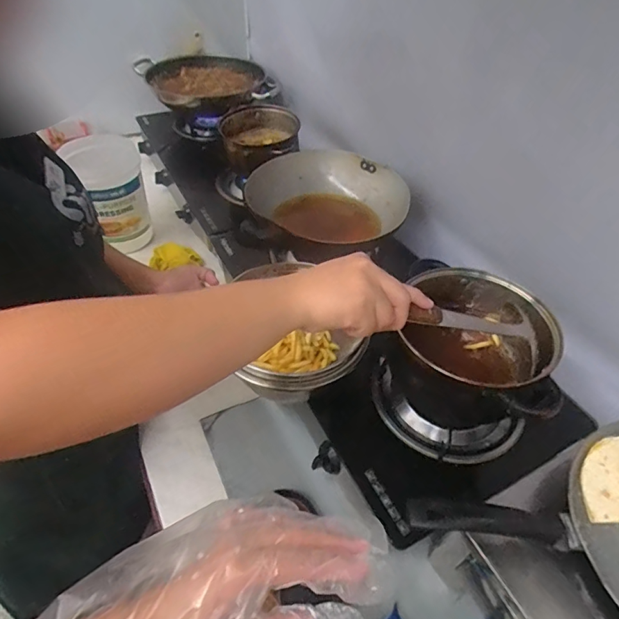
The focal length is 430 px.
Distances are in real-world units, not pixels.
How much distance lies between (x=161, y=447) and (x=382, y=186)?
24.69 inches

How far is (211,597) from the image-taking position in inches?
9.60

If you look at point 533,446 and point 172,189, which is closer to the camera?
point 533,446

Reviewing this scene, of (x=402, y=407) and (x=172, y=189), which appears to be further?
(x=172, y=189)

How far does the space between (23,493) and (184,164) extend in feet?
3.226

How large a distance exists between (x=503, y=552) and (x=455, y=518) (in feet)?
0.525

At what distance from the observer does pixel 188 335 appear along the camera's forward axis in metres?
0.291

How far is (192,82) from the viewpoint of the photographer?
4.110 ft

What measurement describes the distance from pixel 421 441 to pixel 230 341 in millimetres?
413

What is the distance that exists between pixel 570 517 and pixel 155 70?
134.0 centimetres

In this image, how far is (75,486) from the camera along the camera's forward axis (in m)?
0.571

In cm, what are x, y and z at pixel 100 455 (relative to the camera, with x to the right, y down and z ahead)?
(-28.6, 20.1, 59.3)

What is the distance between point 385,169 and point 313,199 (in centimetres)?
16.1

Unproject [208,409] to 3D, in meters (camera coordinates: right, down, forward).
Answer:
(-0.169, 0.167, 0.725)

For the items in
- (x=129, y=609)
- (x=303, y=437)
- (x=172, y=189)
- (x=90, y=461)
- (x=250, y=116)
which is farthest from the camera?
(x=172, y=189)

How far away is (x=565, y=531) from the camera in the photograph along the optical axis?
43.0 cm

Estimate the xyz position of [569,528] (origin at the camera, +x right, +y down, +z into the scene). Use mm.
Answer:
(261, 219, 432)

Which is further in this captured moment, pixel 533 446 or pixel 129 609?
pixel 533 446

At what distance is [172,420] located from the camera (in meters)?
0.701

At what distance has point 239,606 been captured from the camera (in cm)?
24.4

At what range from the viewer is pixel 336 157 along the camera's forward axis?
902 mm

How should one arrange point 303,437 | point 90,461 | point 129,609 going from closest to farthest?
point 129,609 → point 90,461 → point 303,437

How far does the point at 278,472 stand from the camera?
64.8 cm
